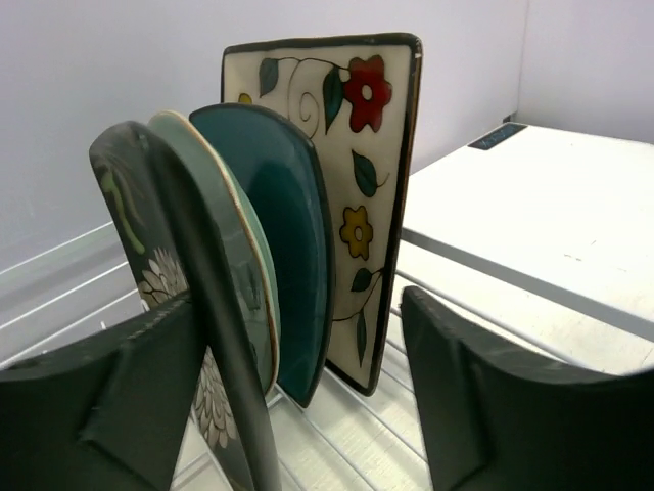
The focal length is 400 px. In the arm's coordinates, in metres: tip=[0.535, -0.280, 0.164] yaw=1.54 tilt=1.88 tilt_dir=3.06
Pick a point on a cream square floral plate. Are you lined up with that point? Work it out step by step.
Cream square floral plate: pixel (348, 89)
Going straight down, the gripper lands: below the picture
Gap right in the picture ≈ 0.028 m
Gap up in the picture ≈ 0.121 m
Picture right, in the arm's axes = (cos(yaw), sin(yaw)) = (cos(1.54), sin(1.54)) = (0.031, 1.000)
Picture up, in the arm's axes = (-sin(yaw), cos(yaw)) = (-1.000, 0.031)
Move = gap right × picture right + gap up × picture up = 0.028 × (0.031, 1.000) + 0.121 × (-1.000, 0.031) = (-0.120, 0.032) m
New position = tip + move = (0.535, -0.280) + (-0.120, 0.032) = (0.415, -0.248) m
Length of the move = √((-0.120)² + 0.032²) = 0.124 m
Lined up (within 0.02 m)? 0.124 ≥ 0.02, so no
